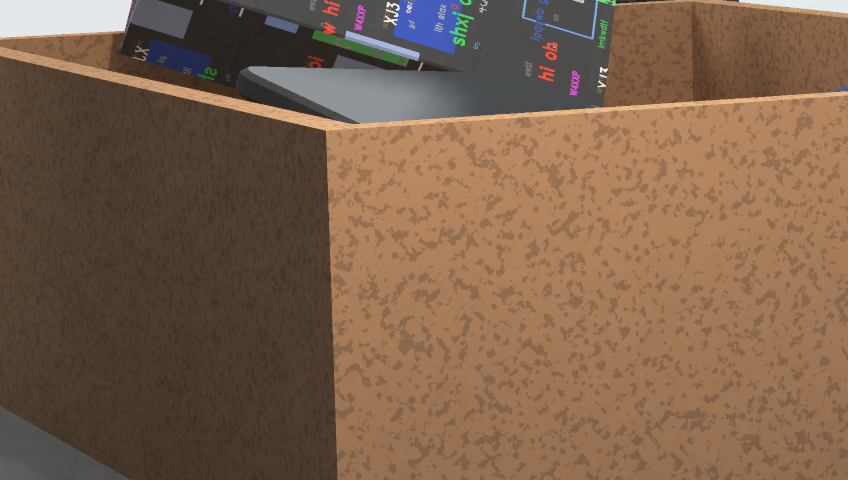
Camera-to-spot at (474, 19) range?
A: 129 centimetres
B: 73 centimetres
A
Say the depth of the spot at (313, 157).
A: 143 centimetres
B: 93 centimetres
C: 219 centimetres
B
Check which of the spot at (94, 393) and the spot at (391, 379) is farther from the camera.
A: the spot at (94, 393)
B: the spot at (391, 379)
A
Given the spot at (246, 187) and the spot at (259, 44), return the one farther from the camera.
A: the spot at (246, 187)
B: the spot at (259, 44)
B
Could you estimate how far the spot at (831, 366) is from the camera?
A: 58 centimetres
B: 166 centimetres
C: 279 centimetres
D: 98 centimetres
D
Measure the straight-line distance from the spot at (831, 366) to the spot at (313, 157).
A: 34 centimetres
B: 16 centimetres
B
